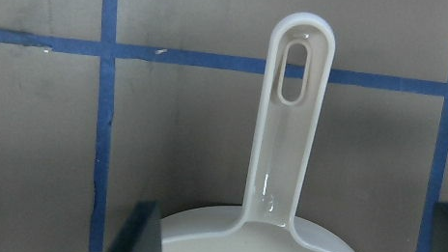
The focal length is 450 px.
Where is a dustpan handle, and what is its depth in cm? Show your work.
Position in the image: (287, 120)
Endpoints: (272, 223), (307, 14)
Size in pixels = √((307 - 272)² + (223 - 14)²) = 212 px
Physical size ≈ 14.6 cm
Distance = focal length × physical size / size in pixels = 450 × 14.6 / 212 = 31.0 cm
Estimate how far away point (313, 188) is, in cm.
31.2
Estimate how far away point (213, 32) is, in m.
0.300
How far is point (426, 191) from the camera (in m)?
0.315
